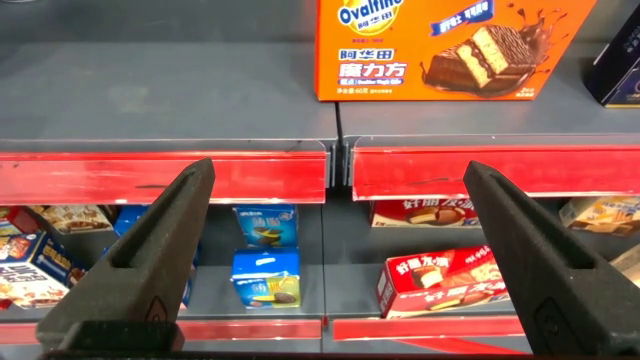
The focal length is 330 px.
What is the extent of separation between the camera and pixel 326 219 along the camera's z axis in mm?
662

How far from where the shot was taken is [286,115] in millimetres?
249

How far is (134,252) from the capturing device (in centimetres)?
8.1

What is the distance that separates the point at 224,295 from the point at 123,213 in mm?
232

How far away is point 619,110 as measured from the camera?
25.3cm

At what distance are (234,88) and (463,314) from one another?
52.4cm

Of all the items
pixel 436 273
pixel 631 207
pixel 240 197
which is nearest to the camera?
pixel 240 197

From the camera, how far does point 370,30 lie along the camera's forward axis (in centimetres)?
21.1

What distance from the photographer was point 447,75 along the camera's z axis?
23.7 cm

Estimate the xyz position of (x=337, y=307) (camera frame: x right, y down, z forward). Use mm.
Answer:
(32, 221, 562)

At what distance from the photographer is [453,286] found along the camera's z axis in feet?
1.582

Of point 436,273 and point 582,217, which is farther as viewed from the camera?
point 582,217

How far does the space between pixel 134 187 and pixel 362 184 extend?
166mm

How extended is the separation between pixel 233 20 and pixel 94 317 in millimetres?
347

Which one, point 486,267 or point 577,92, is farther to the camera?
point 486,267

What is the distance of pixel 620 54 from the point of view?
0.784 ft

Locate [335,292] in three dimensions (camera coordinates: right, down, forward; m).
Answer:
(0.030, 0.200, 0.577)

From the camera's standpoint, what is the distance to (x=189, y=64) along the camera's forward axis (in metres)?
0.295

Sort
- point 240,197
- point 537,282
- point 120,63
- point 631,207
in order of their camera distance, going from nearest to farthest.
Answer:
point 537,282 → point 240,197 → point 120,63 → point 631,207

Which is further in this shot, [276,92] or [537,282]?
[276,92]

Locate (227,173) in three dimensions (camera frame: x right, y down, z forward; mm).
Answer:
(-64, -4, 231)

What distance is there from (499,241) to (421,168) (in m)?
0.135
